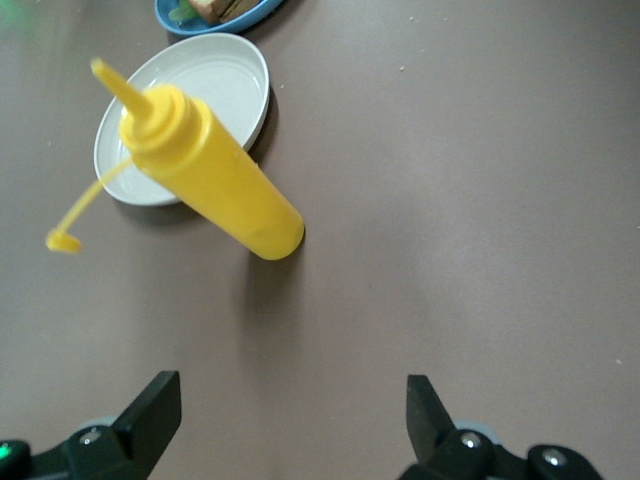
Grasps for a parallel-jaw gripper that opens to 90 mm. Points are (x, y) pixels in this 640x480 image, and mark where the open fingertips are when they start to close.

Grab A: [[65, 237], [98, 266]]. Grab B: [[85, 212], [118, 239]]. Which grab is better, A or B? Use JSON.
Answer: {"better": "A", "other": "misses"}

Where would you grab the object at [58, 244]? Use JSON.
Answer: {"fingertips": [[67, 262], [90, 233]]}

